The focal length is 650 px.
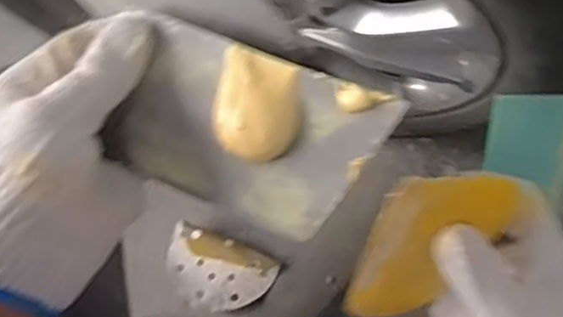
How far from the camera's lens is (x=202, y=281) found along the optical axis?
0.909 meters

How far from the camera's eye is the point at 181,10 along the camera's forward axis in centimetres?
33.2

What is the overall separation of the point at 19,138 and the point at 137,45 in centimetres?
6.2

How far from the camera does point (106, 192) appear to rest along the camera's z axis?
0.320m

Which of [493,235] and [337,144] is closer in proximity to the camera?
[337,144]

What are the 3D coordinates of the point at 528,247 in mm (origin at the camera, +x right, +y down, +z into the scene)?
(123, 45, 316)

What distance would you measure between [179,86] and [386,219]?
0.114 meters

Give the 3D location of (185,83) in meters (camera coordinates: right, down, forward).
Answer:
(-0.043, -0.035, 0.314)

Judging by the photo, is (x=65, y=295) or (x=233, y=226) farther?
(x=233, y=226)

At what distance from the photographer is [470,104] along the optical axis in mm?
686

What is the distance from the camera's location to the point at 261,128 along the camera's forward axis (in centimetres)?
29.1

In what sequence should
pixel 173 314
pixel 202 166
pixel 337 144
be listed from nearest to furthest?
pixel 337 144
pixel 202 166
pixel 173 314

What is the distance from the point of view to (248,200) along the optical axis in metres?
0.306

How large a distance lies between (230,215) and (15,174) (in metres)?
0.620

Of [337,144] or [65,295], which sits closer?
[337,144]

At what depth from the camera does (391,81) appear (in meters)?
0.764

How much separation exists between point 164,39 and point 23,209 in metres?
0.092

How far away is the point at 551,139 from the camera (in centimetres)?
64.1

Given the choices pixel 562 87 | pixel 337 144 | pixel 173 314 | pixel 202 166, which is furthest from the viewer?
pixel 173 314

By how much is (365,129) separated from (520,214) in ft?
0.325

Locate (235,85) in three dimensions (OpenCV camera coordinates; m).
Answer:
(-0.019, -0.033, 0.294)

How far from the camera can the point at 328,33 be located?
2.216ft

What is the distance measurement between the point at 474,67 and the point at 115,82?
43.7 cm
